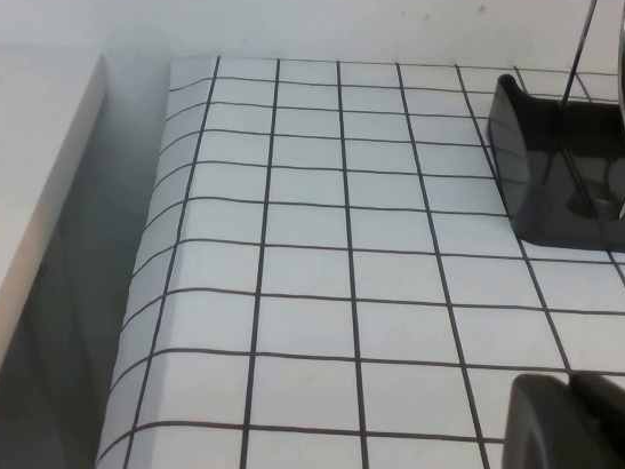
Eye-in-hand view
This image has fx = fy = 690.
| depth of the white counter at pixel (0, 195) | 415 mm |
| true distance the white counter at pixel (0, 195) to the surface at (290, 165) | 181 mm |
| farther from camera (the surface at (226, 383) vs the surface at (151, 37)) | the surface at (151, 37) |
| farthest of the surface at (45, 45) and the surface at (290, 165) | the surface at (45, 45) |
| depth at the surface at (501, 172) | 463 mm |
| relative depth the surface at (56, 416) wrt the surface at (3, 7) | 98 mm |
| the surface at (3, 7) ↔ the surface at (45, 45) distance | 40 mm |
